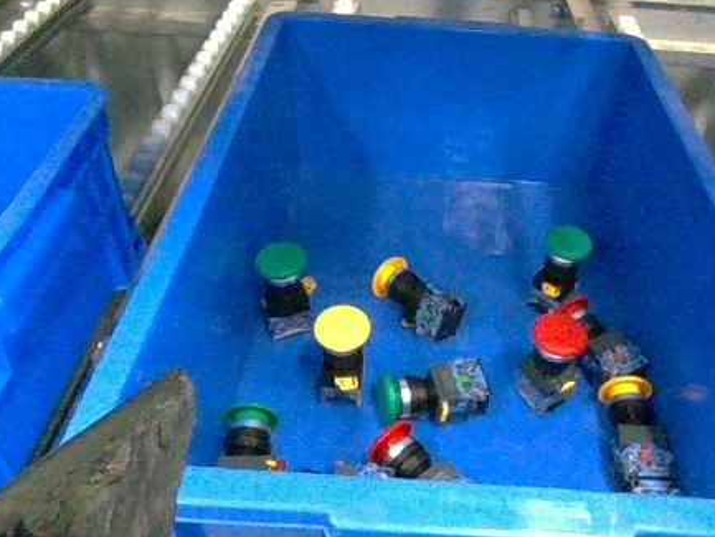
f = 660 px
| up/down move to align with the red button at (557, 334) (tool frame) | 21.2 centimeters down. |
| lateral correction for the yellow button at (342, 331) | Left. |
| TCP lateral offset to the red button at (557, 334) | 10.2 centimeters to the right. |
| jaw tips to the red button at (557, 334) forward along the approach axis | 30.3 centimeters. |
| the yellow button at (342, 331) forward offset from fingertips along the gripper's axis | 30.0 centimeters. |
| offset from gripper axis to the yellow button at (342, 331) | 5.1 centimeters to the left, then 20.7 centimeters down. |
